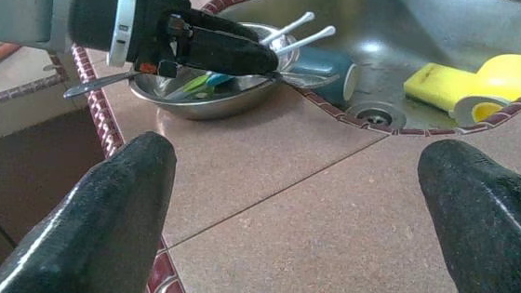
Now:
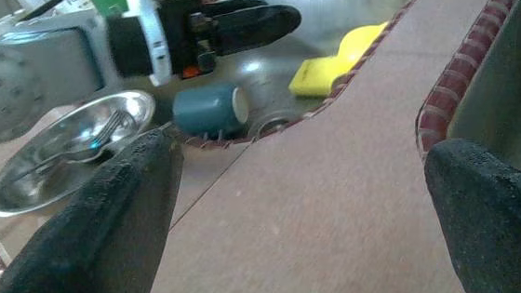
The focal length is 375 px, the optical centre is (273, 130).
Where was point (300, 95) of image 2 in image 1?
[411, 96]
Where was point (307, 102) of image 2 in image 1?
[416, 106]
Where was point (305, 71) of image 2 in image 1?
[427, 74]
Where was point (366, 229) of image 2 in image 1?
hidden
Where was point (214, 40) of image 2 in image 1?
moved
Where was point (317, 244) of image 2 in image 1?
hidden
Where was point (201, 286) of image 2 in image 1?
[319, 256]
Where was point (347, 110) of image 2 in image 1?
[508, 143]
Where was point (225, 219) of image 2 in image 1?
[353, 200]
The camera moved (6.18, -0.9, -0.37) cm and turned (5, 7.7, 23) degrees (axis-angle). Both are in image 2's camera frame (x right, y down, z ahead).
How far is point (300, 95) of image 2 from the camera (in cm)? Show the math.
In image 1: (411, 96)
Lens distortion: small
Corrected for the turn = (411, 96) rotated by (-5, -7.7, -23) degrees = (340, 90)
Disparity in x = 340 − 300 = 40 px
Pixels from centre = 340 − 273 = 67 px
Depth = (focal length × move right − pixels from centre × move ahead) / disparity = (375 × 6.18 − 67 × (-0.37)) / 40 = (2317.5 − (-24.79)) / 40 = 2342.29 / 40 = 58.6 cm
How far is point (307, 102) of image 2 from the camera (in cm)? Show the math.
In image 1: (416, 106)
Lens distortion: small
Corrected for the turn = (416, 106) rotated by (-5, -7.7, -23) degrees = (348, 96)
Disparity in x = 348 − 307 = 41 px
Pixels from centre = 348 − 273 = 75 px
Depth = (focal length × move right − pixels from centre × move ahead) / disparity = (375 × 6.18 − 75 × (-0.37)) / 41 = (2317.5 − (-27.75)) / 41 = 2345.25 / 41 = 57.2 cm
